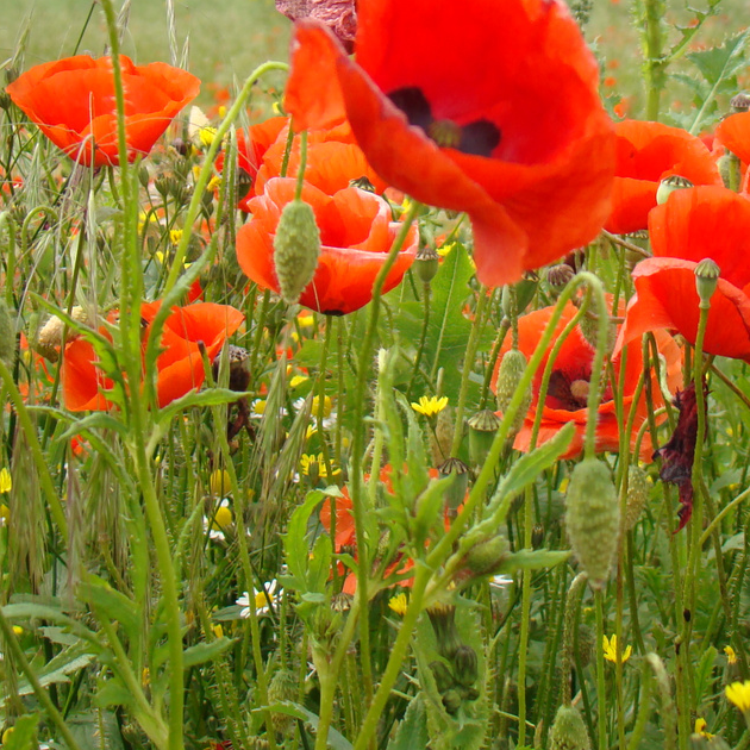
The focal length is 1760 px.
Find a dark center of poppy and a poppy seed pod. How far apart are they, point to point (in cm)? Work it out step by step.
Dark center of poppy: pixel (445, 129), depth: about 32.0 cm
Poppy seed pod: pixel (592, 520), depth: about 31.5 cm
Offset in the image plane: about 7.5 cm
Depth offset = 32.0 - 31.5 = 0.5 cm
Distance = sqrt(offset in the image plane^2 + depth offset^2) = sqrt(7.5^2 + 0.5^2) = 7.5 cm
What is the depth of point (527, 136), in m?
0.322
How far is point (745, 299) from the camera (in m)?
0.380
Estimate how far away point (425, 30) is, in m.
0.318
